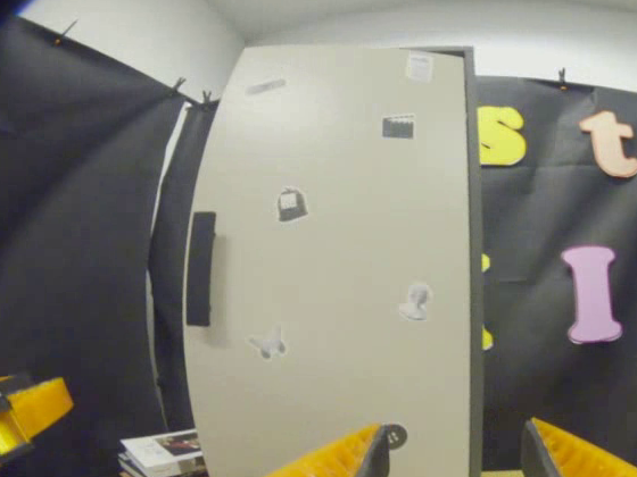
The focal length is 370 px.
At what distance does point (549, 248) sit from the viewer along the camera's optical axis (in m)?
0.877

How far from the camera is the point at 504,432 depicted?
0.792 m

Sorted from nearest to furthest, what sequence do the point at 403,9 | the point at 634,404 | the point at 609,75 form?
the point at 634,404, the point at 609,75, the point at 403,9

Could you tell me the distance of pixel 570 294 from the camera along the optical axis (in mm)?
811

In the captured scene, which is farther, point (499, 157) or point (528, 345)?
point (499, 157)

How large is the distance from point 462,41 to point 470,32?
0.274ft

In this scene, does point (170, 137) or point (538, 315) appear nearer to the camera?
point (538, 315)

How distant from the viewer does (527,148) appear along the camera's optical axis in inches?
38.97

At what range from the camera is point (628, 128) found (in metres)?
0.831

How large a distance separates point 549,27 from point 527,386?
5.302 feet

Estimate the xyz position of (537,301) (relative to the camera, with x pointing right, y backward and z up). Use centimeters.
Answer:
(59.5, -85.2, -19.2)

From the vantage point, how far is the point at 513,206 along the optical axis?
0.969 m

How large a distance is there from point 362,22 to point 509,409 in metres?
2.048

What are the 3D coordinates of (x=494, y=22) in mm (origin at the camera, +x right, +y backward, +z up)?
(647, -1236, 1144)

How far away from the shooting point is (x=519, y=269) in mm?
907

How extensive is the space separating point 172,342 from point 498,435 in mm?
1111

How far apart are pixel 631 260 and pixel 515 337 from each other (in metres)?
0.437

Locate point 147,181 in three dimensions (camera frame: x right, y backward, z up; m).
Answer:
(-0.625, -1.189, 0.239)

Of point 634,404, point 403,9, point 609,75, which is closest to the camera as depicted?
point 634,404

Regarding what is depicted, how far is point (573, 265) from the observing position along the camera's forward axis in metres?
0.824

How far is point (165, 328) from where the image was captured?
3.902 feet

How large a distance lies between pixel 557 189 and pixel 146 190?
52.78 inches
